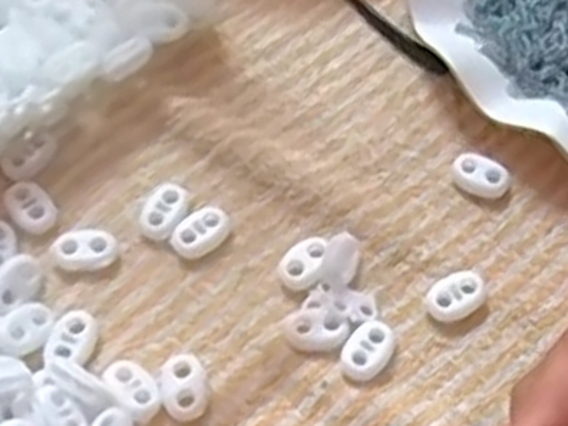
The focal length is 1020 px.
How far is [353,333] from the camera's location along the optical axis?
356mm

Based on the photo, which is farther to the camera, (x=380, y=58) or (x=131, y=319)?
(x=380, y=58)

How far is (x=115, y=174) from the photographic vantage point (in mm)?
394

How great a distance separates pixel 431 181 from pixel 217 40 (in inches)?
4.19

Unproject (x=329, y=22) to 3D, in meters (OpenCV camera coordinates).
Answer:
(0.019, -0.080, 0.428)

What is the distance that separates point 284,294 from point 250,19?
0.414 feet

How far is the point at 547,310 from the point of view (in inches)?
14.33

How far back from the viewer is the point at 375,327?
1.168 ft

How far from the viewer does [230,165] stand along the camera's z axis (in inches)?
15.44

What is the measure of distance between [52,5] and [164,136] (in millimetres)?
70

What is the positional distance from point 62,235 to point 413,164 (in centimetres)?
13.3

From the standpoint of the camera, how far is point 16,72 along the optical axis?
0.388 meters

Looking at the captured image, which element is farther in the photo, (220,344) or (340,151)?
(340,151)

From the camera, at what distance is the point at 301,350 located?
0.356m

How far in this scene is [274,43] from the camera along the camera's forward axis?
1.390 ft

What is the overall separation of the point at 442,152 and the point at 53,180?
0.149 m

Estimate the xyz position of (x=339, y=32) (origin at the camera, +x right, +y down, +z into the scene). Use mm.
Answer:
(23, -76, 426)

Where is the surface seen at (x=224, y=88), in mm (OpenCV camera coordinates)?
(-23, -50, 413)

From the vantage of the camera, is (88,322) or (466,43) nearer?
(88,322)

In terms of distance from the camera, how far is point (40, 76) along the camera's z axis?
15.13 inches

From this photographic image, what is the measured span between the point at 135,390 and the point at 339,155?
0.118 meters
